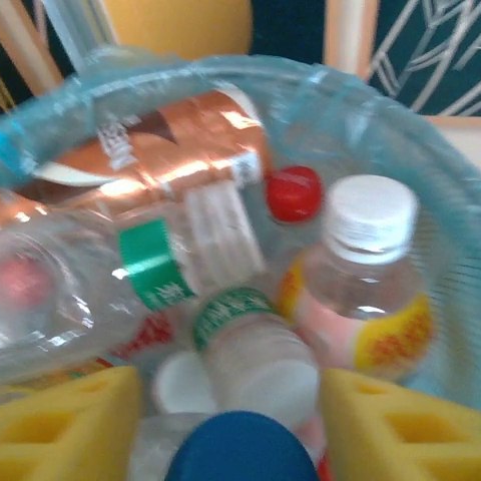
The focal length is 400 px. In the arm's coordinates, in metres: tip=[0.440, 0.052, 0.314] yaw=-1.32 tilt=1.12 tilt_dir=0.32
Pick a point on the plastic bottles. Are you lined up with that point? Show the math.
Plastic bottles: pixel (214, 225)
Where the gripper would land if it went straight down: (242, 419)
Offset right in the image ≈ -0.008 m
Offset up in the image ≈ 0.063 m
Image right, in the arm's axes = (cos(yaw), sin(yaw)) = (cos(-1.32), sin(-1.32)) = (0.248, -0.969)
Image up, in the arm's axes = (-sin(yaw), cos(yaw)) = (0.969, 0.248)
Move = offset right × image right + offset up × image up = -0.008 × (0.248, -0.969) + 0.063 × (0.969, 0.248) = (0.059, 0.023) m
Goal = tip + move = (0.440, 0.052) + (0.059, 0.023) = (0.499, 0.075) m
Distance to move = √(0.059² + 0.023²) = 0.063 m
Lined up (within 0.02 m)? 0.063 ≥ 0.02, so no
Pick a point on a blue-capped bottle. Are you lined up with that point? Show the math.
Blue-capped bottle: pixel (241, 446)
Where the gripper would land if it went straight down: (242, 419)
Offset right in the image ≈ 0.004 m
Offset up in the image ≈ -0.014 m
Image right, in the arm's axes = (cos(yaw), sin(yaw)) = (cos(-1.32), sin(-1.32)) = (0.248, -0.969)
Image up, in the arm's axes = (-sin(yaw), cos(yaw)) = (0.969, 0.248)
Move = offset right × image right + offset up × image up = 0.004 × (0.248, -0.969) + (-0.014) × (0.969, 0.248) = (-0.013, -0.007) m
Goal = tip + move = (0.440, 0.052) + (-0.013, -0.007) = (0.427, 0.045) m
Distance to move = √((-0.013)² + (-0.007)²) = 0.015 m
Lined up (within 0.02 m)? 0.015 < 0.02, so yes
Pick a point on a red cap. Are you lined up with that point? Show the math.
Red cap: pixel (293, 191)
Where the gripper would land if it went straight down: (242, 419)
Offset right in the image ≈ 0.026 m
Offset up in the image ≈ 0.115 m
Image right, in the arm's axes = (cos(yaw), sin(yaw)) = (cos(-1.32), sin(-1.32)) = (0.248, -0.969)
Image up, in the arm's axes = (-sin(yaw), cos(yaw)) = (0.969, 0.248)
Move = offset right × image right + offset up × image up = 0.026 × (0.248, -0.969) + 0.115 × (0.969, 0.248) = (0.118, 0.003) m
Goal = tip + move = (0.440, 0.052) + (0.118, 0.003) = (0.558, 0.055) m
Distance to move = √(0.118² + 0.003²) = 0.118 m
Lined up (within 0.02 m)? 0.118 ≥ 0.02, so no
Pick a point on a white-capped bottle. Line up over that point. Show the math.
White-capped bottle: pixel (359, 291)
Where the gripper would land if it went straight down: (242, 419)
Offset right in the image ≈ 0.044 m
Offset up in the image ≈ 0.048 m
Image right, in the arm's axes = (cos(yaw), sin(yaw)) = (cos(-1.32), sin(-1.32)) = (0.248, -0.969)
Image up, in the arm's axes = (-sin(yaw), cos(yaw)) = (0.969, 0.248)
Move = offset right × image right + offset up × image up = 0.044 × (0.248, -0.969) + 0.048 × (0.969, 0.248) = (0.057, -0.031) m
Goal = tip + move = (0.440, 0.052) + (0.057, -0.031) = (0.497, 0.021) m
Distance to move = √(0.057² + (-0.031)²) = 0.065 m
Lined up to begin with (within 0.02 m)? 0.065 ≥ 0.02, so no
